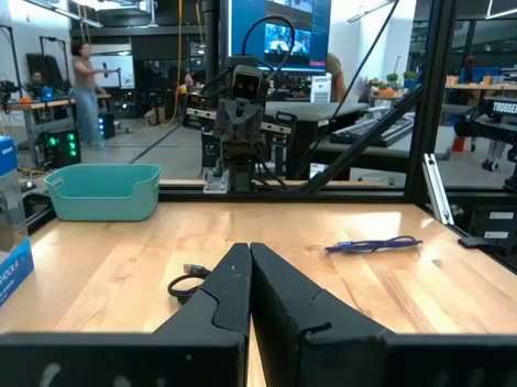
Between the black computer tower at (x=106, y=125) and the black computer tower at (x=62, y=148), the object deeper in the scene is the black computer tower at (x=106, y=125).
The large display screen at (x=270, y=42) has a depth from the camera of 121.2 centimetres.
